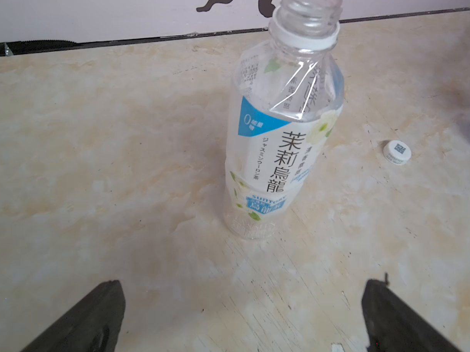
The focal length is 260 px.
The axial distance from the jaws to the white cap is 22.6 centimeters.
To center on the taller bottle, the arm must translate right.
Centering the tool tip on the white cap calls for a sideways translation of 20.2 centimeters right.
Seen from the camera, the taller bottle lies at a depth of 12.5 centimeters.
